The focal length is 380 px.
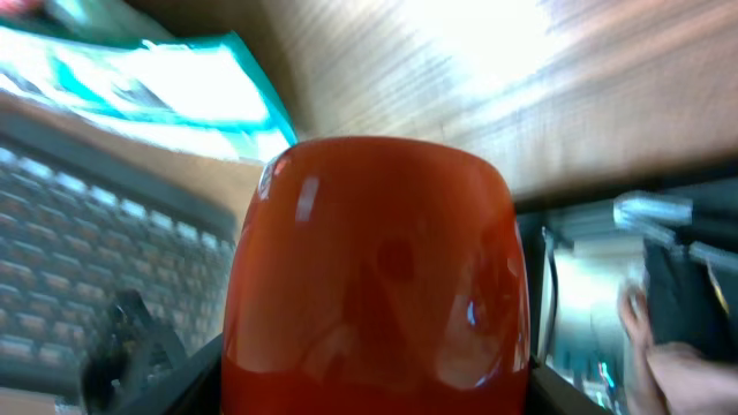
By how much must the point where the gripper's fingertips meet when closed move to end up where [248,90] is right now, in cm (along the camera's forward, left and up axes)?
(11.7, 6.6, 10.1)

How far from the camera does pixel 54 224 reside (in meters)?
0.430

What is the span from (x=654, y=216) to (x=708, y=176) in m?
0.035

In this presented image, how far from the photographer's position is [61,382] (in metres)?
0.398

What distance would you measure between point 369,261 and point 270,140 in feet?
0.729

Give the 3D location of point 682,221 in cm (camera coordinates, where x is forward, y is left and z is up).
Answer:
(22.9, -19.6, -1.0)

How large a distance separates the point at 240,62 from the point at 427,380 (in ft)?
0.596

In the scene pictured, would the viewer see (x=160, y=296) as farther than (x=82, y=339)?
Yes

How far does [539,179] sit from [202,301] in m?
0.446

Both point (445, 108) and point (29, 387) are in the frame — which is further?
point (29, 387)

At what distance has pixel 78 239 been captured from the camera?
0.440m

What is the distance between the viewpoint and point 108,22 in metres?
0.211

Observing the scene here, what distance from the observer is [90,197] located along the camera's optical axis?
1.494 ft

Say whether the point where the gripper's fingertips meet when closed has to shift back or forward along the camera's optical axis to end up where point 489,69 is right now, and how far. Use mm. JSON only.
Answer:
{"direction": "forward", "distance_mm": 105}

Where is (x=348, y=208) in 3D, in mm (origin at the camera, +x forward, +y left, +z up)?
(65, 3, 0)

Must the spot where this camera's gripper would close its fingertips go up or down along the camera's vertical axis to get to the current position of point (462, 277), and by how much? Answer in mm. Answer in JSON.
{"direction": "up", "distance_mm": 22}

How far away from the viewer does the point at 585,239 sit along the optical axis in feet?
0.996

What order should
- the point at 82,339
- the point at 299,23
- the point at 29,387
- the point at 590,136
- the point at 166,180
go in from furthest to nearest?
the point at 166,180
the point at 82,339
the point at 29,387
the point at 590,136
the point at 299,23

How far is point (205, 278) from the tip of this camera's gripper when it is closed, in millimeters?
484

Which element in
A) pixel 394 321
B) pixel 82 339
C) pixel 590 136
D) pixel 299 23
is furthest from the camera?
pixel 82 339

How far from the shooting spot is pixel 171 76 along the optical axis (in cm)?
20.5

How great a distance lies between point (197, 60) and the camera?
19.2 cm

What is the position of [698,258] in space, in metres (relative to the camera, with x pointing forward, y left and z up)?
(0.236, -0.212, -0.033)

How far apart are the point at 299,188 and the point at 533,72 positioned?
17.3cm

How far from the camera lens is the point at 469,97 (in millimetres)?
222

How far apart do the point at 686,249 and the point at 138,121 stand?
376 millimetres

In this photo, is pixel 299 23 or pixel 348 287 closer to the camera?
pixel 348 287
